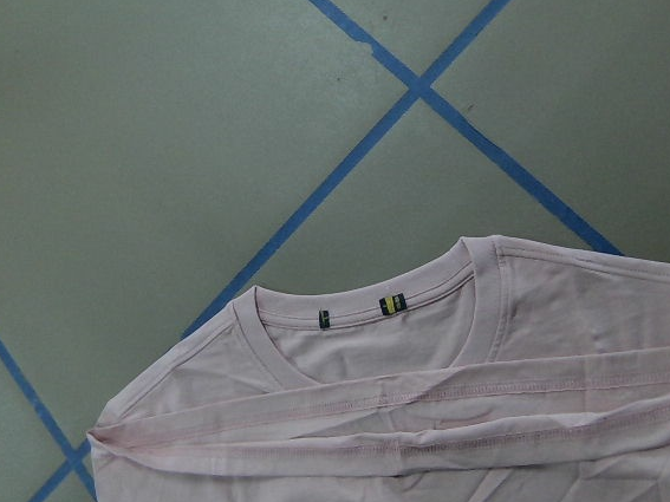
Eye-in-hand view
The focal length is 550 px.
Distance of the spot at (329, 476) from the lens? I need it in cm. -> 37 centimeters
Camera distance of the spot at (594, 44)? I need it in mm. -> 349 millimeters
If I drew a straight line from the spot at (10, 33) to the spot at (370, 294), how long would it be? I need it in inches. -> 17 inches
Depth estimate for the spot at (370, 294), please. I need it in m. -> 0.38 meters
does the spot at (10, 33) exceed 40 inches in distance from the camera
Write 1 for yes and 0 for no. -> 0
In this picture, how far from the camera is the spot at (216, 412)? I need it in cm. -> 40 centimeters
